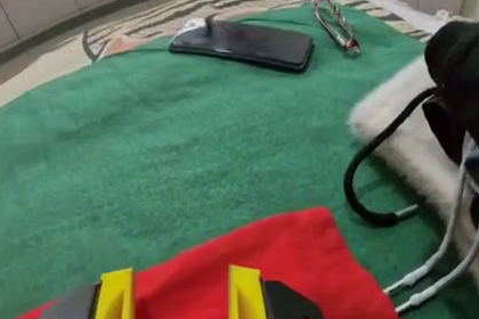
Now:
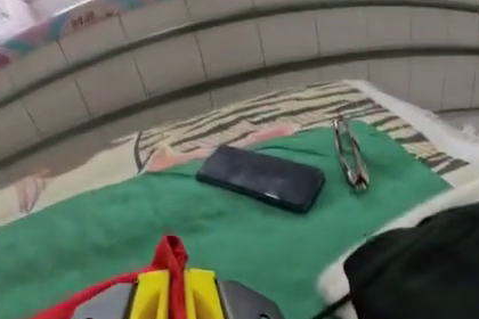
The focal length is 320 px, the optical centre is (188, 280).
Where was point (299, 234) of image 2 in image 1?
[304, 89]
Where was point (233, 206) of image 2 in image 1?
[220, 71]
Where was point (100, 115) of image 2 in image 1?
[29, 38]
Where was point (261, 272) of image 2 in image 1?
[275, 124]
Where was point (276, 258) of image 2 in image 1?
[287, 110]
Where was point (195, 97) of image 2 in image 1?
[133, 8]
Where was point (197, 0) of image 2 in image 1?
out of view
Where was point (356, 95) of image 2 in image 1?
out of view
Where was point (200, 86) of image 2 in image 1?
out of view
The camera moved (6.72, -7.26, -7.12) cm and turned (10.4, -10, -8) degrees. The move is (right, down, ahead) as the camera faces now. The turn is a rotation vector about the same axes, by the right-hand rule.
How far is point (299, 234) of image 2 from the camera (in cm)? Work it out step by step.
Match in image 1: (304, 89)
Lens distortion: too large to triangulate
Depth by eye ≈ 37.1 cm
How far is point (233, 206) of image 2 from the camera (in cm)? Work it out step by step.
Match in image 1: (220, 71)
Lens distortion: too large to triangulate
Depth by eye ≈ 42.9 cm
